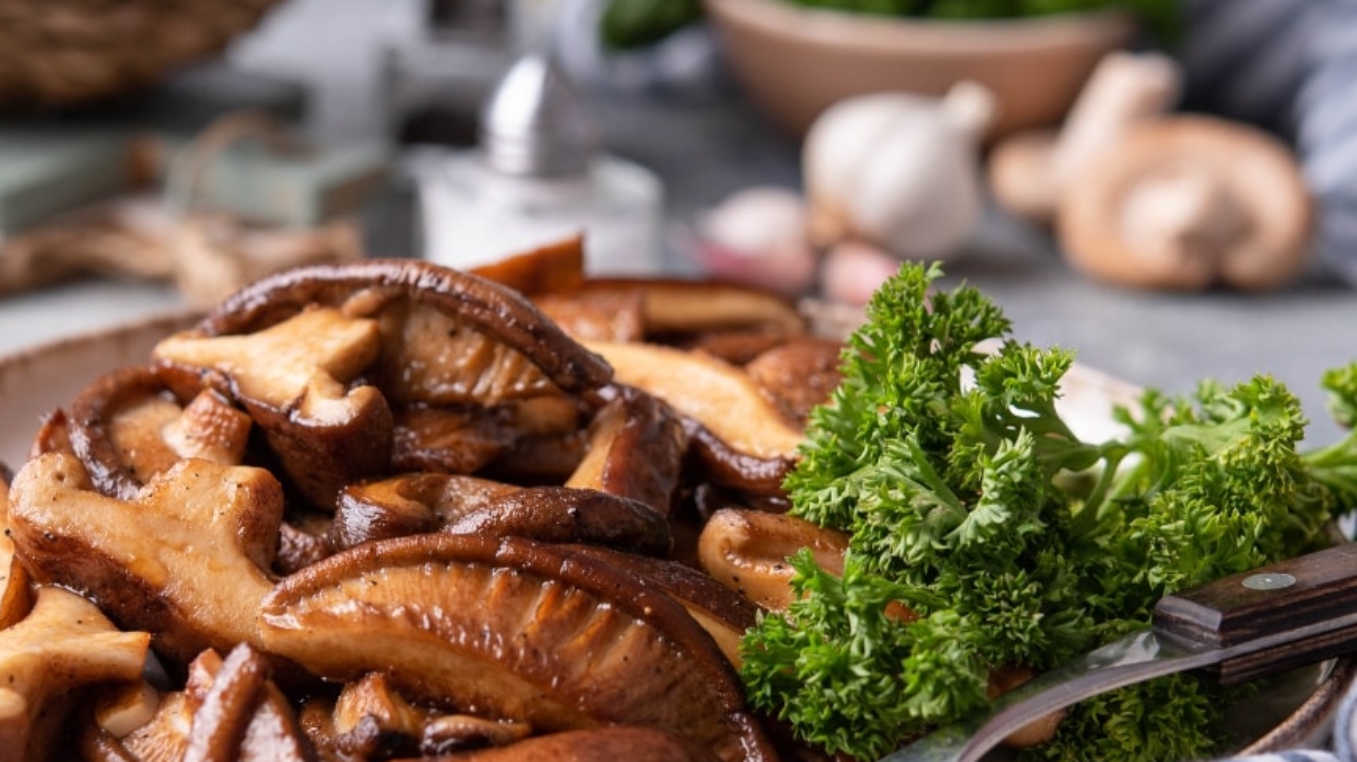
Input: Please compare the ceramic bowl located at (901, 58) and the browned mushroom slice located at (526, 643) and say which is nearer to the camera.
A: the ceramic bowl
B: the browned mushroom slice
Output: B
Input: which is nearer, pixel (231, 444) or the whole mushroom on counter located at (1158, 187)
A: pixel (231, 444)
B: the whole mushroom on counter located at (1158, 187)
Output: A
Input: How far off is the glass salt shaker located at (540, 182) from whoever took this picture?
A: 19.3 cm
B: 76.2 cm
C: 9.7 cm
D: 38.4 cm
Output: B
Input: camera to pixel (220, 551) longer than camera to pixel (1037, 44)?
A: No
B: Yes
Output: A
